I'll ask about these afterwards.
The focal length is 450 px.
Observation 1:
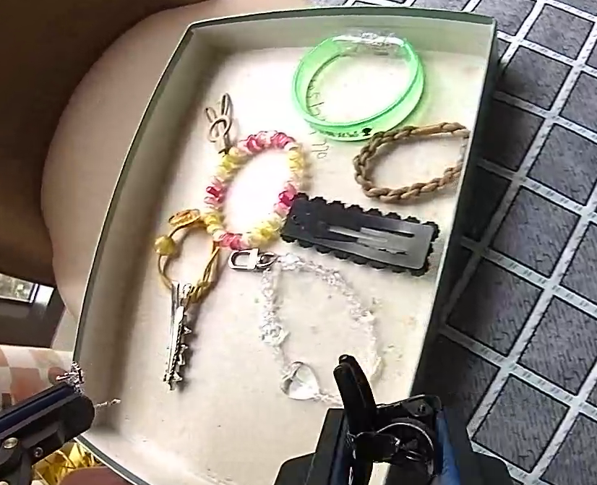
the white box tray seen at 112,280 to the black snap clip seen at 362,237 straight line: 17.0 cm.
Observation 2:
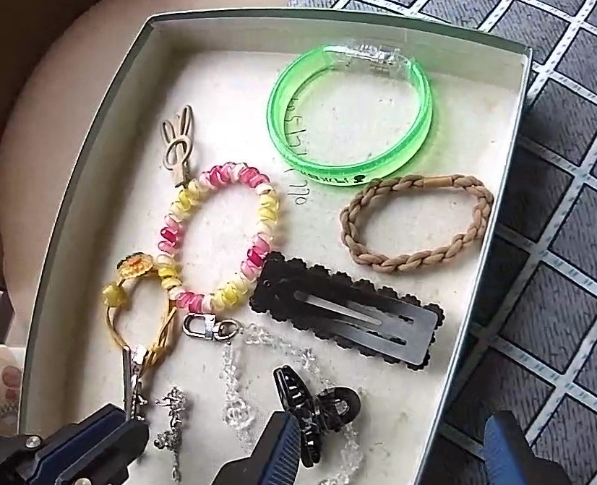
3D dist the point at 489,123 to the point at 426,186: 4.5 cm.
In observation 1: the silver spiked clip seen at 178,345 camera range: 25.6 cm.
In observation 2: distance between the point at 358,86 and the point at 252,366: 14.3 cm.
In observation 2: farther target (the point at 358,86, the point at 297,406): The point at 358,86.
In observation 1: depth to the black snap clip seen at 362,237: 22.2 cm.
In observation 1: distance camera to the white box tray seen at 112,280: 28.1 cm.
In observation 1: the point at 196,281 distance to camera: 26.6 cm.
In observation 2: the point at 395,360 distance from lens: 17.0 cm.
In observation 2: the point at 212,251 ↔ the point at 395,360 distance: 10.2 cm.
